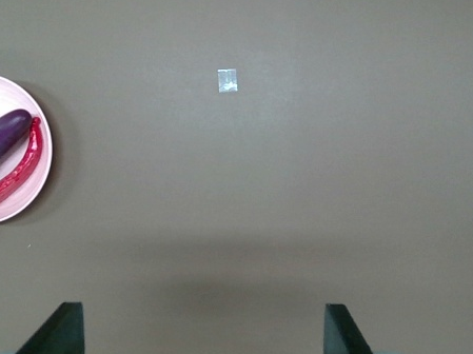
claw tip to the small pale scrap distance - 41.2 cm.
